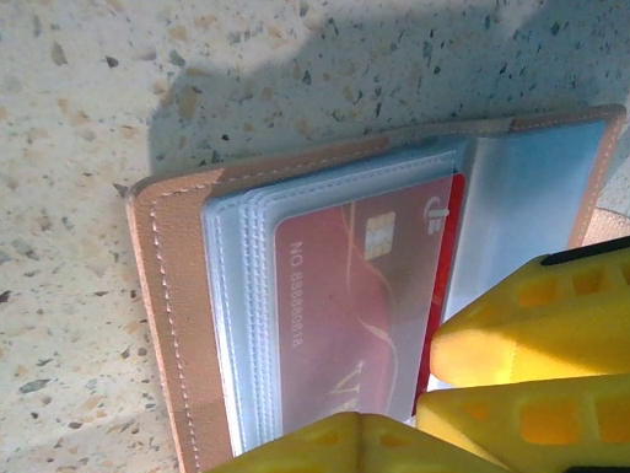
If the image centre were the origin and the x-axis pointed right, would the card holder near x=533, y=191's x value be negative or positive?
Positive

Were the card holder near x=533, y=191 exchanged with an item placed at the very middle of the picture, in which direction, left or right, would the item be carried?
Right

